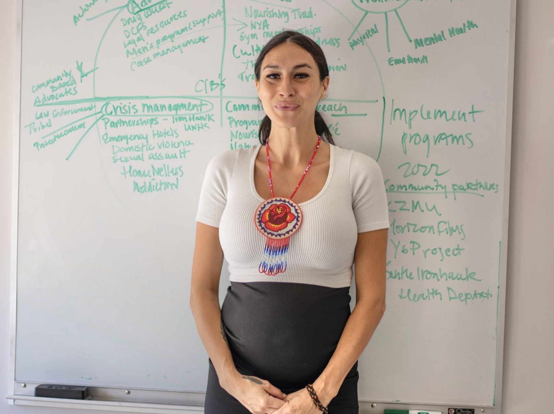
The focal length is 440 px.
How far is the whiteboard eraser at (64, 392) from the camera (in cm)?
160.4
